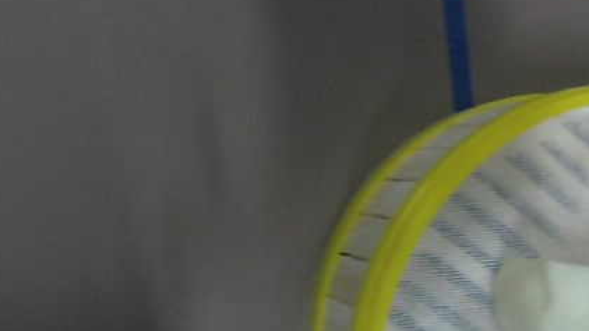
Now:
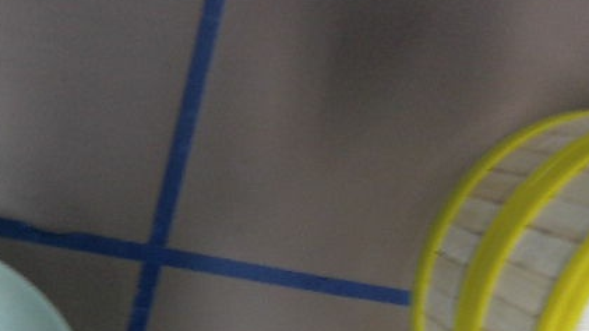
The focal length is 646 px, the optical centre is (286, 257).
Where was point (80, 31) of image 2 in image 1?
out of view
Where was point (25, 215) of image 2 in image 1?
out of view
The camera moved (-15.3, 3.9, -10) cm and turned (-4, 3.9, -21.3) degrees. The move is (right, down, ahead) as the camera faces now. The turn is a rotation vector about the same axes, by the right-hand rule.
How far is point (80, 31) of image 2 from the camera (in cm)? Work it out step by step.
In image 1: out of view, so can't triangulate
Depth ≈ 29.7 cm
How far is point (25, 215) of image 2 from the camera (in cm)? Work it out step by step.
In image 1: out of view, so can't triangulate
Depth ≈ 31.5 cm
